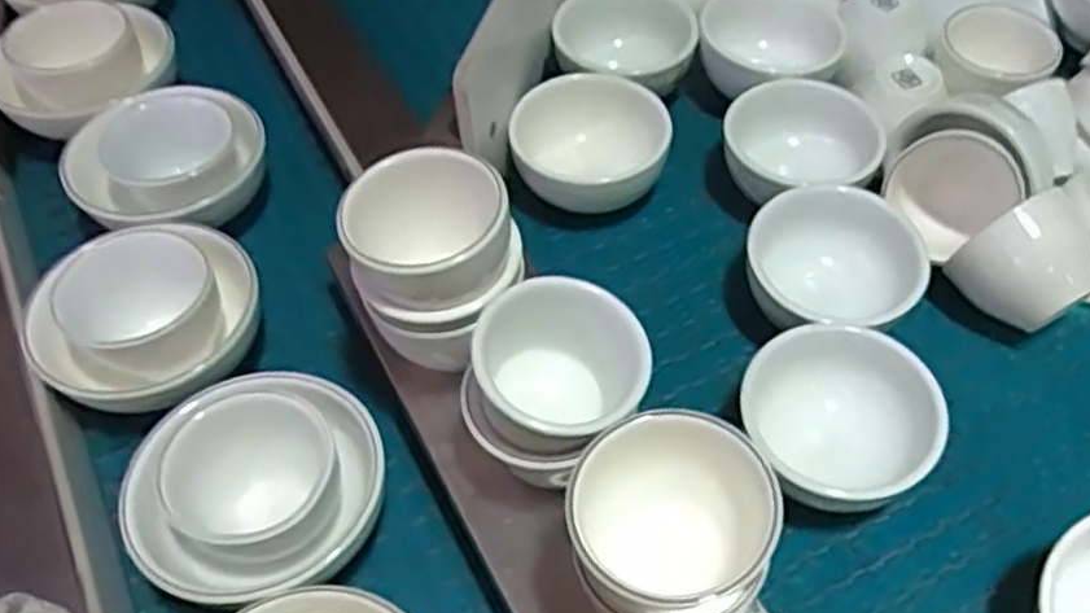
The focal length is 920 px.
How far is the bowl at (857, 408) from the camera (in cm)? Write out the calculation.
Opposite edges: (740, 416), (949, 416)
True span ≈ 10.9 cm
Span in pixels = 949 - 740 = 209 px
Depth = focal length · true span / span in pixels = 920 · 10.9 / 209 = 48.0 cm
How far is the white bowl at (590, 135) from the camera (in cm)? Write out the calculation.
Opposite edges: (508, 144), (671, 144)
True span ≈ 10.7 cm
Span in pixels = 671 - 508 = 163 px
Depth = focal length · true span / span in pixels = 920 · 10.7 / 163 = 60.4 cm
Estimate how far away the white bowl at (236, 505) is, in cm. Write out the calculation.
Opposite edges: (120, 490), (385, 490)
True span ≈ 12.7 cm
Span in pixels = 385 - 120 = 265 px
Depth = focal length · true span / span in pixels = 920 · 12.7 / 265 = 44.1 cm
